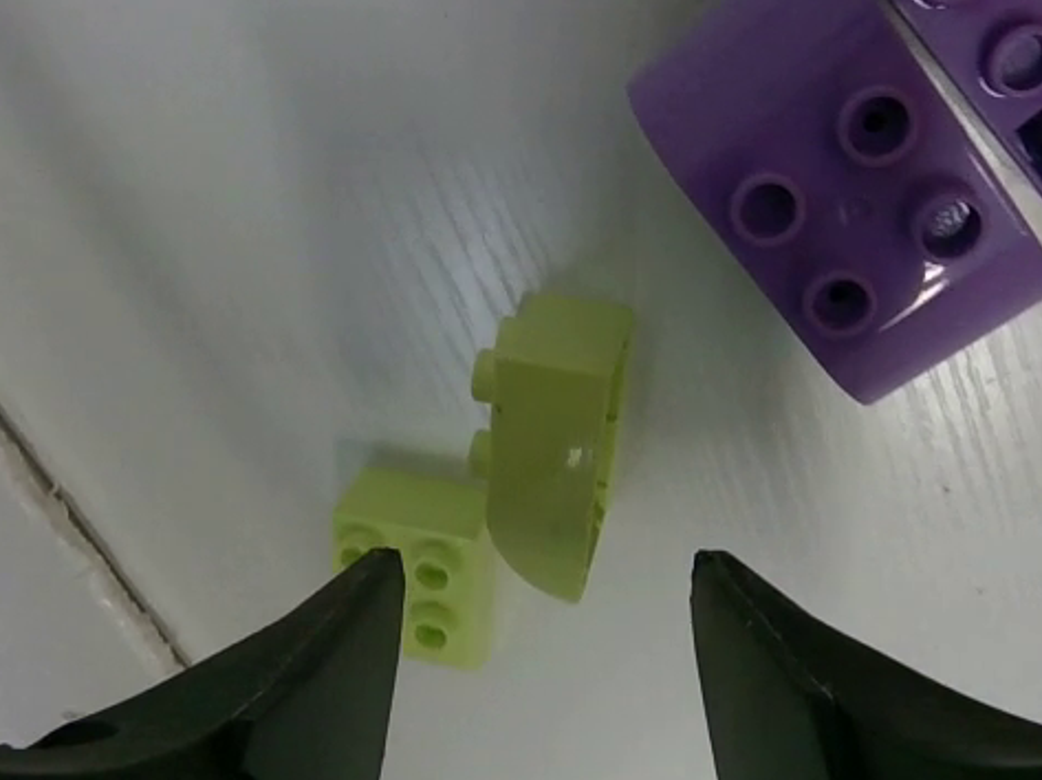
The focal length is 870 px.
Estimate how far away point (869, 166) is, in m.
0.109
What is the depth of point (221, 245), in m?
0.172
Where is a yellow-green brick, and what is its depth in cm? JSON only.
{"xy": [428, 518], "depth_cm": 17.7}
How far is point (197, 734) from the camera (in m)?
0.072
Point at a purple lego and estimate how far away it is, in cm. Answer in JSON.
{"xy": [796, 122], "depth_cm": 10.8}
